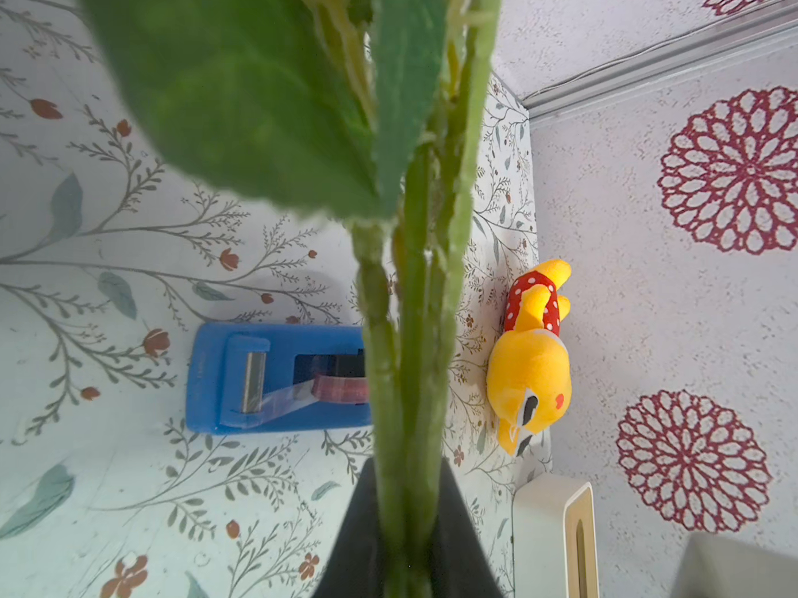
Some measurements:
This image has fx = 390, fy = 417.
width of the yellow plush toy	8 centimetres
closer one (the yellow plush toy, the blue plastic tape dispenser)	the blue plastic tape dispenser
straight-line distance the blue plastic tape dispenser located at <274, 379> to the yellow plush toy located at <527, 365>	27 centimetres
